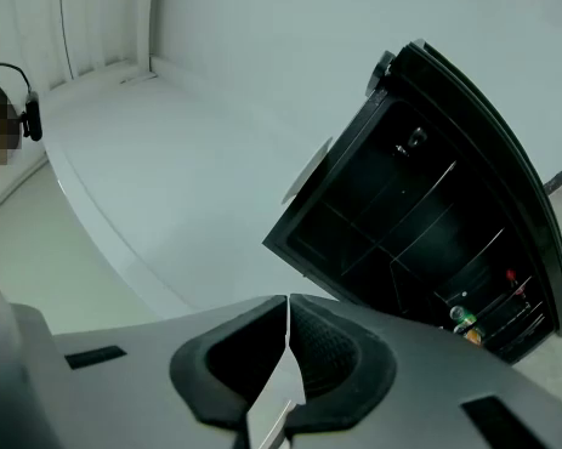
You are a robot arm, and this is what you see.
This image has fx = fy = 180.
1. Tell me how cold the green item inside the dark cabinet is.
I can't tell its temperature from a photo.
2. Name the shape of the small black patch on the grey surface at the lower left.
Rectangle
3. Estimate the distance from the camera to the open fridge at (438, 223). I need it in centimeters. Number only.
45.7
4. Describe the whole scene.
The view is tilted, with a grey gripper with dark textured pads at the bottom. On the right is a dark, fridge-like cabinet with shelves and a few colourful items inside. Pale walls and large white surfaces fill much of the rest.
